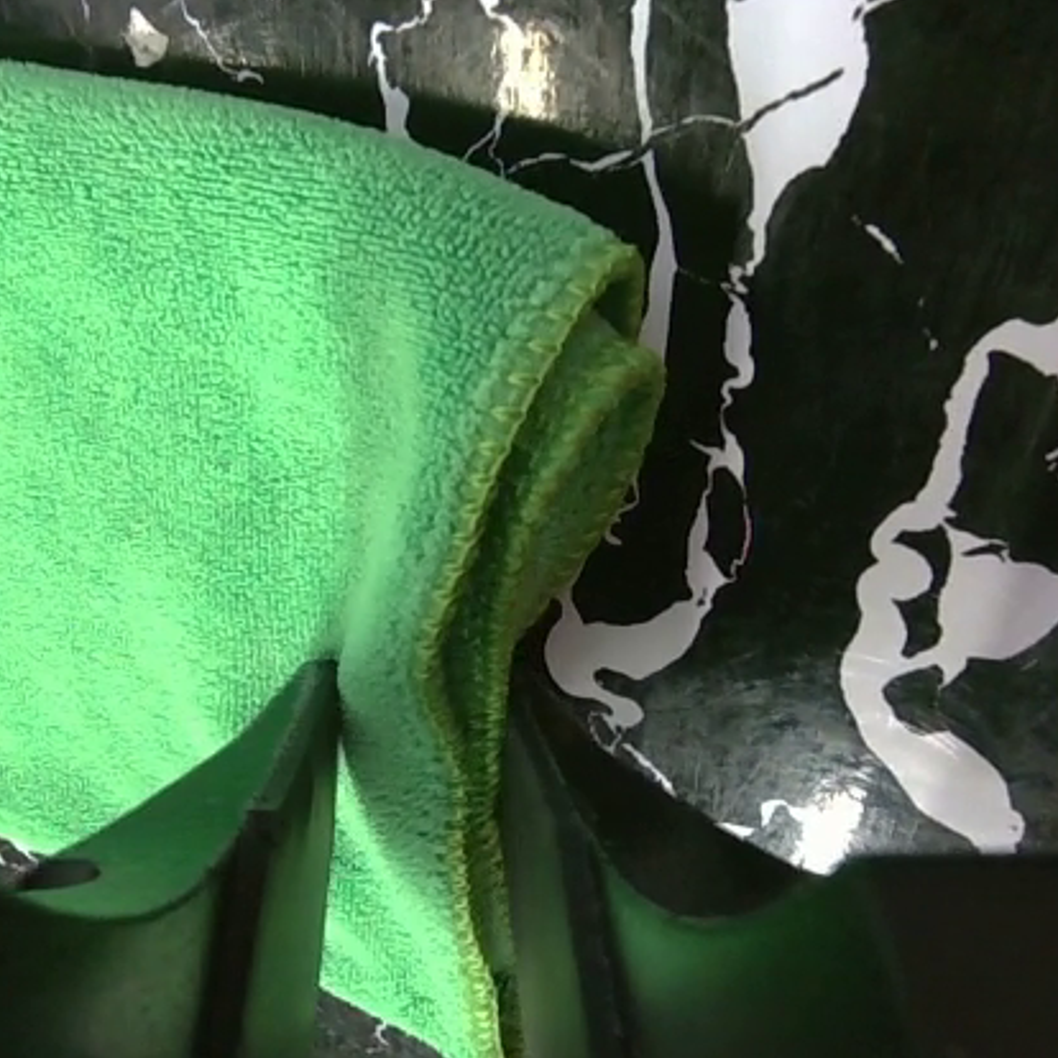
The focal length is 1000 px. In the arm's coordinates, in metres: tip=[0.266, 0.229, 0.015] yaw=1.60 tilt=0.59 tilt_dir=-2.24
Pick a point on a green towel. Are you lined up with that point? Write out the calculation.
Green towel: pixel (49, 405)
Going straight down, the gripper lands at: (414, 688)
Offset right in the picture ≈ -0.053 m
Offset up in the picture ≈ 0.039 m
Picture right, in the arm's axes = (cos(yaw), sin(yaw)) = (cos(1.60), sin(1.60)) = (-0.029, 1.000)
Picture up, in the arm's axes = (-sin(yaw), cos(yaw)) = (-1.000, -0.029)
Move = offset right × picture right + offset up × picture up = -0.053 × (-0.029, 1.000) + 0.039 × (-1.000, -0.029) = (-0.037, -0.054) m
New position = tip + move = (0.266, 0.229) + (-0.037, -0.054) = (0.229, 0.175) m
Length of the move = √((-0.037)² + (-0.054)²) = 0.065 m
Lined up (within 0.02 m)? 0.065 ≥ 0.02, so no
